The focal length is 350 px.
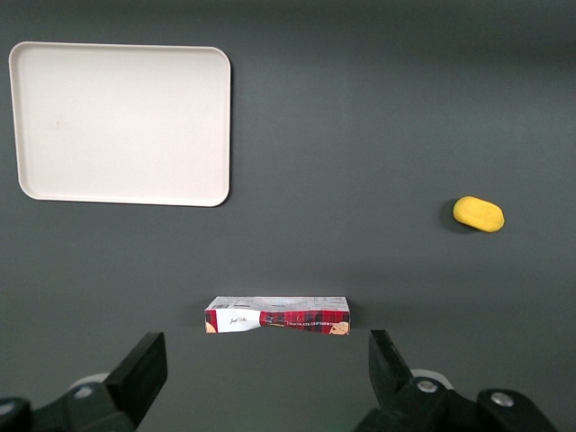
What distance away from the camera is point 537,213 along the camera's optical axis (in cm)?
59.7

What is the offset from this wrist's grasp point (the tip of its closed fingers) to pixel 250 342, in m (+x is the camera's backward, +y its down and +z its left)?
(-0.484, 0.174, 0.062)

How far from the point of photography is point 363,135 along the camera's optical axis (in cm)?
59.4

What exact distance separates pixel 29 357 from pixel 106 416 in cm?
76.6

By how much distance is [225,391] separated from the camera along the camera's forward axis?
2.173 ft

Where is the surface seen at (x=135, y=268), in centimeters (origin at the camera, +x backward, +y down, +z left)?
(-63.5, 8.8, 28.3)

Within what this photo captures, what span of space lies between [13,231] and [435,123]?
30.41 inches

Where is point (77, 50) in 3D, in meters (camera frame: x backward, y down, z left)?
(-0.589, -0.289, 0.361)

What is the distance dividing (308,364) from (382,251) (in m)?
0.252

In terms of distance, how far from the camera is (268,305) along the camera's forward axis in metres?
0.607

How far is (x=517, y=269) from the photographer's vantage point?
2.005 feet

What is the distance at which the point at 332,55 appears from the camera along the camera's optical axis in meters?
0.579

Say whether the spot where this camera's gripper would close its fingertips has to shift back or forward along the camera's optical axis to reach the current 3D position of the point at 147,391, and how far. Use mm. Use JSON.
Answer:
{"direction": "back", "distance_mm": 33}

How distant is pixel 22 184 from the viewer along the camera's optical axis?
2.024 ft

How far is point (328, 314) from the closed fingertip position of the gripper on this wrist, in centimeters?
43.8

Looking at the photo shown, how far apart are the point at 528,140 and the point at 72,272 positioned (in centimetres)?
83.6

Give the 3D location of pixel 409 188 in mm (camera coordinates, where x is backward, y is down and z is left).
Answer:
(-602, -56, -206)

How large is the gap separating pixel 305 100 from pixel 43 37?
1.497 ft

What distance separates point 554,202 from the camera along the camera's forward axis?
59.3 cm

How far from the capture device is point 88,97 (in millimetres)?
600

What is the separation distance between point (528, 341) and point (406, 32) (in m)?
0.582

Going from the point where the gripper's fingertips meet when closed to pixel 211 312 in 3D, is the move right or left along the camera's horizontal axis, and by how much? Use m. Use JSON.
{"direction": "left", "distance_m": 0.122}
